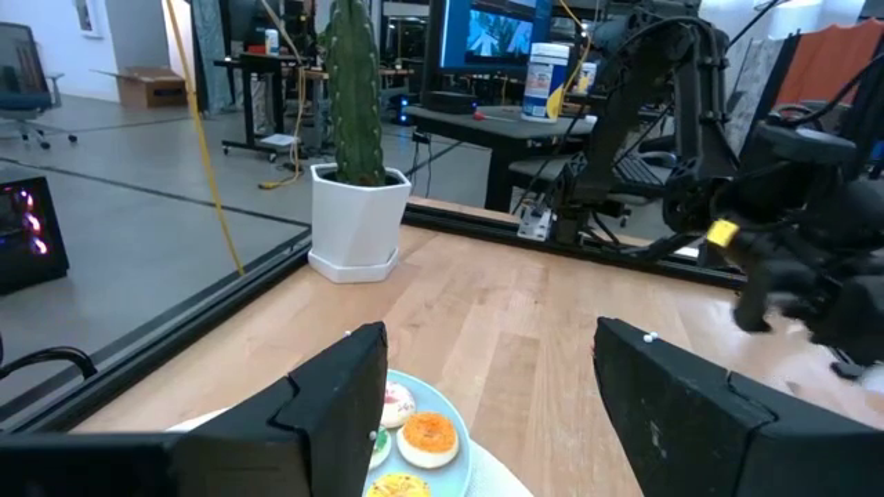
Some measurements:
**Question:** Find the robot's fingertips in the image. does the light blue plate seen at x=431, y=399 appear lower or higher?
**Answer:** Lower.

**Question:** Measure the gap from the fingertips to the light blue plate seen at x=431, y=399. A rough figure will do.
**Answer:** 0.31 m.

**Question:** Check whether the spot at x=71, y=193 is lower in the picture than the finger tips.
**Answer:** No.

